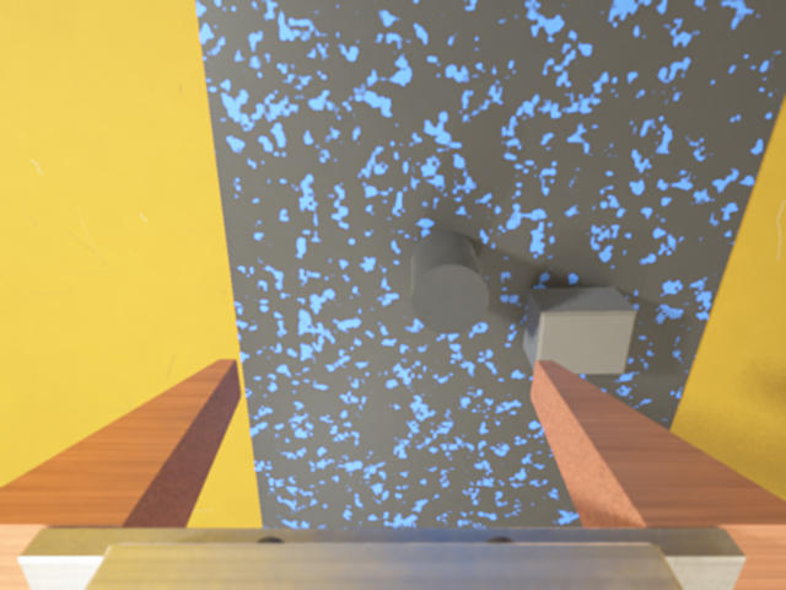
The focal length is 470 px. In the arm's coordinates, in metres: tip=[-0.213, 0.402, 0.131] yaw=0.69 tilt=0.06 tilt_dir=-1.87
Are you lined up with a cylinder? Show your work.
Cylinder: at (447, 283)
Spot straight below the gripper: (395, 269)
Gap right in the image ~ 0.020 m
Gap up in the image ~ 0.012 m (measured in the arm's xy plane; from this camera angle, the point appears below the landing spot)
Image right, in the arm's axes = (cos(yaw), sin(yaw)) = (cos(0.69), sin(0.69)) = (0.771, 0.637)
Image up, in the arm's axes = (-sin(yaw), cos(yaw)) = (-0.637, 0.771)
Move = gap right * image right + gap up * image up = 0.020 * (0.771, 0.637) + 0.012 * (-0.637, 0.771) = (0.008, 0.022) m
New position = tip + move = (-0.213, 0.402) + (0.008, 0.022) = (-0.205, 0.424) m
Length of the move = sqrt(0.008**2 + 0.022**2) = 0.023 m
Lined up (within 0.02 m)? 0.023 >= 0.02, so no
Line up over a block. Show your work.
Block: at (579, 328)
Spot straight below the gripper: (395, 269)
Gap right in the image ~ 0.074 m
Gap up in the image ~ -0.013 m
Image right, in the arm's axes = (cos(yaw), sin(yaw)) = (cos(0.69), sin(0.69)) = (0.771, 0.637)
Image up, in the arm's axes = (-sin(yaw), cos(yaw)) = (-0.637, 0.771)
Move = gap right * image right + gap up * image up = 0.074 * (0.771, 0.637) + (-0.013) * (-0.637, 0.771) = (0.065, 0.037) m
New position = tip + move = (-0.213, 0.402) + (0.065, 0.037) = (-0.148, 0.439) m
Length of the move = sqrt(0.065**2 + 0.037**2) = 0.075 m
Lined up before moving (within 0.02 m)? 0.075 >= 0.02, so no
